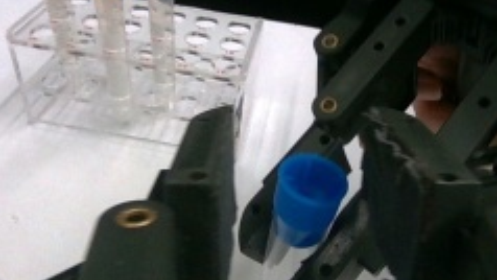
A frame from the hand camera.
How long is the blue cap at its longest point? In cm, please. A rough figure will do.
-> 2 cm.
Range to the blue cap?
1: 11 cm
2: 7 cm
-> 1
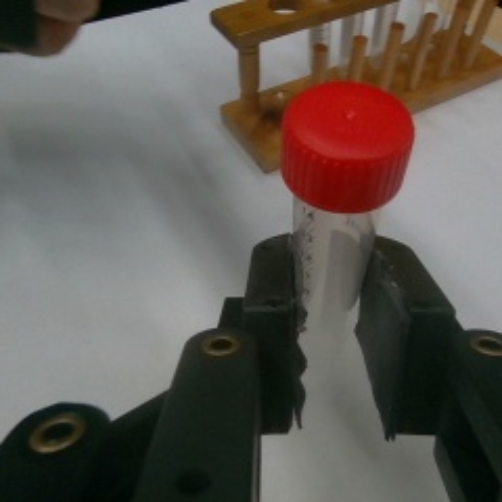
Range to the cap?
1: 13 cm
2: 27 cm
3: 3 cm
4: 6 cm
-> 4
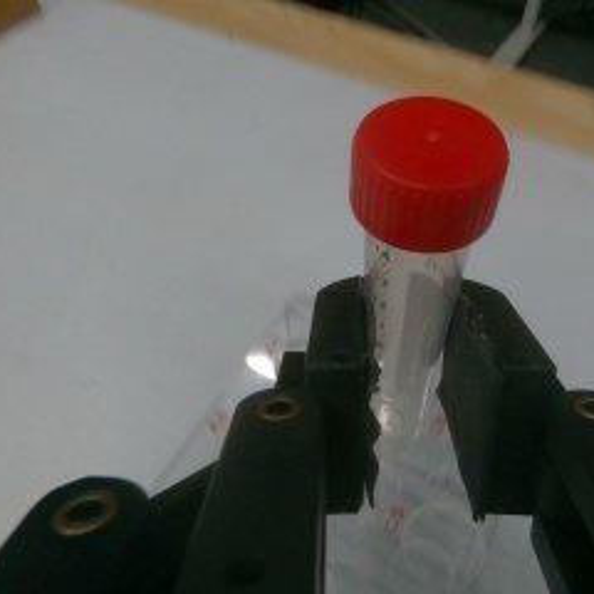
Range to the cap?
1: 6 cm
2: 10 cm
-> 1
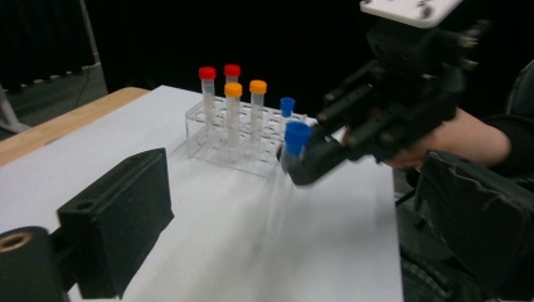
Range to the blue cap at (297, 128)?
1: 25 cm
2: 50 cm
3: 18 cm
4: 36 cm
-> 3
